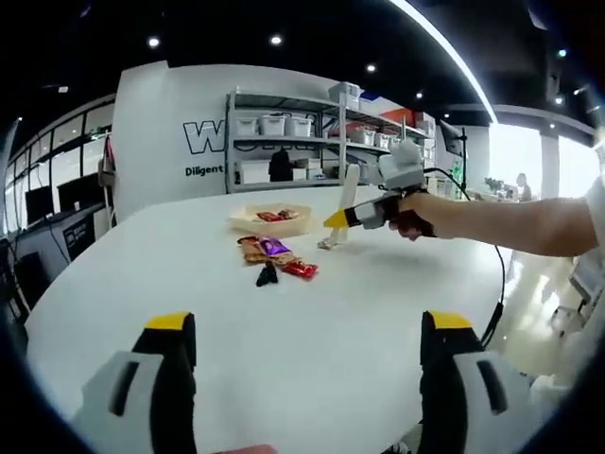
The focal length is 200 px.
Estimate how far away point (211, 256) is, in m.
0.31
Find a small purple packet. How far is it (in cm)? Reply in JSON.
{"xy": [271, 246], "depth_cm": 32.9}
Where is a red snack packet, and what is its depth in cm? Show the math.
Location: (299, 269)
Edge pixels: (285, 263), (315, 273)
Span in pixels = sqrt((315 - 285)^2 + (273 - 263)^2) = 32 px
Real span ≈ 4.5 cm
Distance = focal length * real span / span in pixels = 200 * 4.5 / 32 = 28.1 cm
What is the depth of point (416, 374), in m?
0.11
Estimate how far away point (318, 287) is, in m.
0.24
